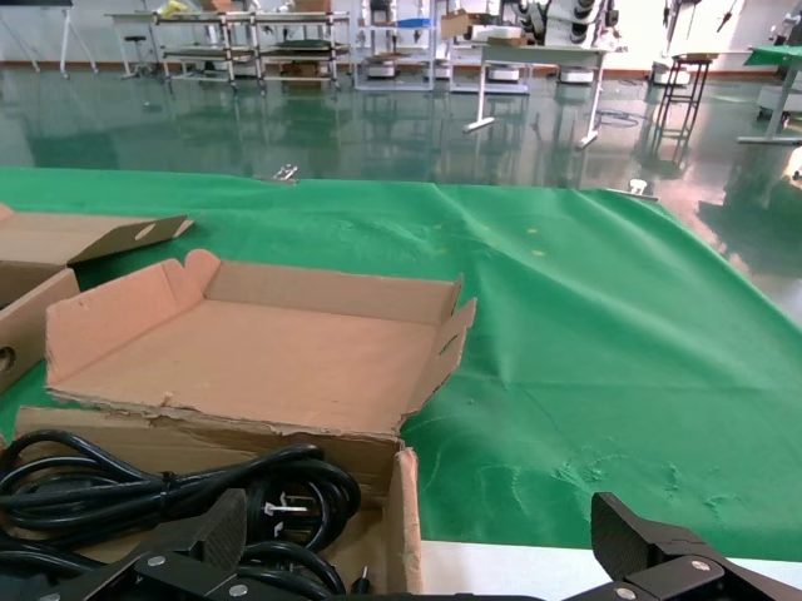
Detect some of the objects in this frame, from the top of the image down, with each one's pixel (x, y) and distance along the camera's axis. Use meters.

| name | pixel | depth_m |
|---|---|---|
| open cardboard box | [458, 23] | 2.932 |
| white folding table | [593, 59] | 2.582 |
| black stool | [693, 104] | 3.834 |
| open cardboard box | [36, 251] | 0.522 |
| open cardboard box | [208, 361] | 0.345 |
| coiled black power cable | [300, 502] | 0.247 |

